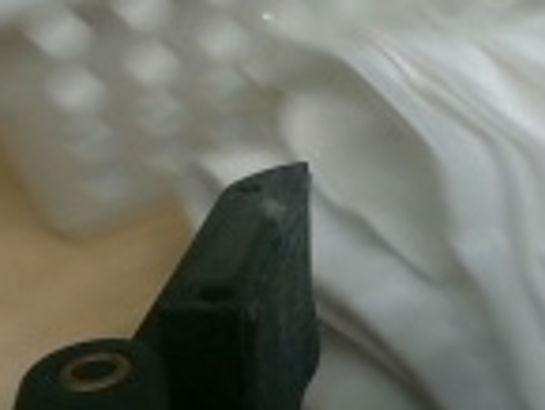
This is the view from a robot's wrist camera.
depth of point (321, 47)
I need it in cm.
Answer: roughly 17.8 cm
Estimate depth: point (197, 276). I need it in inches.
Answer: roughly 3.2 in
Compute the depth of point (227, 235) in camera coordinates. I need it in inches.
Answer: roughly 3.6 in
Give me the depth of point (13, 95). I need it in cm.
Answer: roughly 15.4 cm
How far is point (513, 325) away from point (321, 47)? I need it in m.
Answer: roughly 0.076 m
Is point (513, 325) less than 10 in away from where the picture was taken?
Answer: yes
